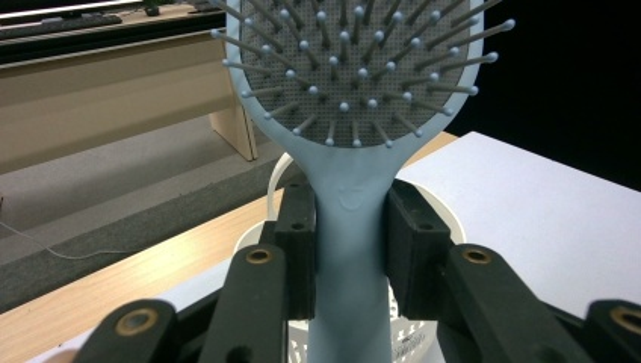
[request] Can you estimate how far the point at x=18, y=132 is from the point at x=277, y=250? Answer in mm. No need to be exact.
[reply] I get 1602mm.
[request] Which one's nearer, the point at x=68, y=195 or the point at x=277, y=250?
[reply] Should be the point at x=277, y=250.
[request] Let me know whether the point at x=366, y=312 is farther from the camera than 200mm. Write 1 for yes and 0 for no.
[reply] 0
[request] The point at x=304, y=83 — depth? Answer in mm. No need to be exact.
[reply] Depth: 84mm.
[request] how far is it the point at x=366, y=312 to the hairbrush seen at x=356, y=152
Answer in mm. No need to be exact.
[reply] Approximately 47mm.
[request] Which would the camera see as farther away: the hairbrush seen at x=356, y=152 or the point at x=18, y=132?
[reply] It's the point at x=18, y=132.
